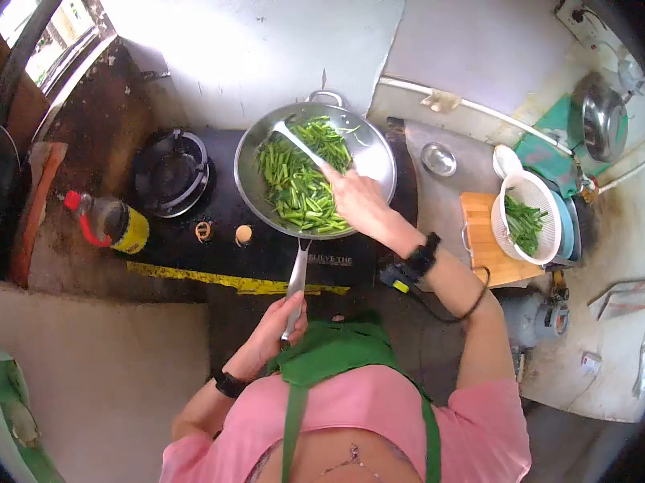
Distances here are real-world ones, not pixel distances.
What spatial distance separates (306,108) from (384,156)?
0.229 metres

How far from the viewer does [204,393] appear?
1.010ft

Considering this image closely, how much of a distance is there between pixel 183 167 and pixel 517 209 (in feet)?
3.001

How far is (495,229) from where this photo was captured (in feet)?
1.852

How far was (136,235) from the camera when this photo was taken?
1.506 ft

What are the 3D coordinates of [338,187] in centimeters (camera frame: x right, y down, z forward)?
(2.4, -8.1, 36.6)

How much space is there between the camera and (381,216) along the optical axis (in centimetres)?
34.0

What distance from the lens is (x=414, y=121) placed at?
2.239 ft

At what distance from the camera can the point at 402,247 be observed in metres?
0.329

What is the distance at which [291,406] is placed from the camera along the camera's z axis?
0.696ft

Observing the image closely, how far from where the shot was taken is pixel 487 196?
631 mm

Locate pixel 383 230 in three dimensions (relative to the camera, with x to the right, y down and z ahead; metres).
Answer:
(0.084, -0.015, 0.336)

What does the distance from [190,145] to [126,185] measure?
0.752ft

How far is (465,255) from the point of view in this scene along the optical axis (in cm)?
60.4

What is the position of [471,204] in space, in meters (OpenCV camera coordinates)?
(0.440, -0.107, 0.629)
